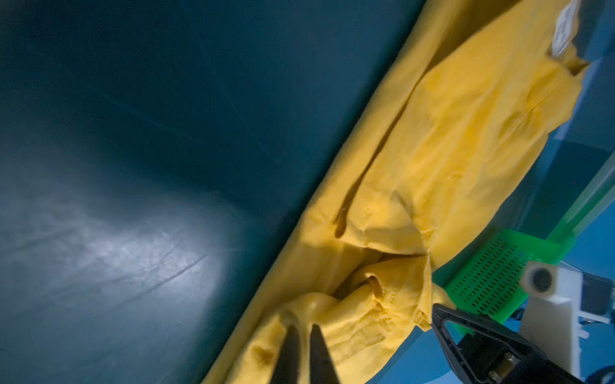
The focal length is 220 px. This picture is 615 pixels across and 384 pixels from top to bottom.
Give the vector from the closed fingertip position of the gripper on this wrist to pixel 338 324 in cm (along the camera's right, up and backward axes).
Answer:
(2.0, -1.9, -3.3)

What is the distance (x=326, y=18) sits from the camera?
0.079 m

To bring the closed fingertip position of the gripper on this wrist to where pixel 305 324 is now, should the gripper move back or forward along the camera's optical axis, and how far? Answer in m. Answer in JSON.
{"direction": "forward", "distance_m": 0.020}

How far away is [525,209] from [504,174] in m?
0.351

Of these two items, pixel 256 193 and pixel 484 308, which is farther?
pixel 484 308

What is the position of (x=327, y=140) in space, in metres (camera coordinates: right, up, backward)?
(0.011, 0.026, -0.106)

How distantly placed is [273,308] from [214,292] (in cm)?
3.5

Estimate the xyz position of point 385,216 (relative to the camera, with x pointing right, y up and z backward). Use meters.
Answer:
(0.051, -0.011, -0.137)

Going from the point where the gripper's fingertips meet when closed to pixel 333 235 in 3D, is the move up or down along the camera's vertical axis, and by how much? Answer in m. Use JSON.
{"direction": "up", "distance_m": 0.030}

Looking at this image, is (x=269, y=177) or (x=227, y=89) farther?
(x=269, y=177)

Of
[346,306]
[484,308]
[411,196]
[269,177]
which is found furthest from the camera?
[484,308]

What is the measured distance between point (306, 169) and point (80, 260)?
9.2 cm

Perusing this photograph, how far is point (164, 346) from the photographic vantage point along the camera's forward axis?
11.5 cm

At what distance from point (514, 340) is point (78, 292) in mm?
290

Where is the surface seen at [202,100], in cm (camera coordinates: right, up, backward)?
(-3.3, 3.0, -7.1)

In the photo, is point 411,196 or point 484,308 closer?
point 411,196

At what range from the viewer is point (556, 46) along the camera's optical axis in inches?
6.25

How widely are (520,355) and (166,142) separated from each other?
283mm

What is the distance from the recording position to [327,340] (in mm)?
127

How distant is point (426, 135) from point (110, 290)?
169 millimetres

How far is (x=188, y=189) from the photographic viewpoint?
0.270 feet

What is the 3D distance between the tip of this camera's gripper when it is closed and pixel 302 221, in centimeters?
4.5

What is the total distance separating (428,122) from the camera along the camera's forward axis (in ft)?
0.400

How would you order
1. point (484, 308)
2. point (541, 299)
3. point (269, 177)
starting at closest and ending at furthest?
1. point (269, 177)
2. point (541, 299)
3. point (484, 308)

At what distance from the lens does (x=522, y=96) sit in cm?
17.1

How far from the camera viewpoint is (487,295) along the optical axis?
1.200 ft

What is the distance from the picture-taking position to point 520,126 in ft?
0.607
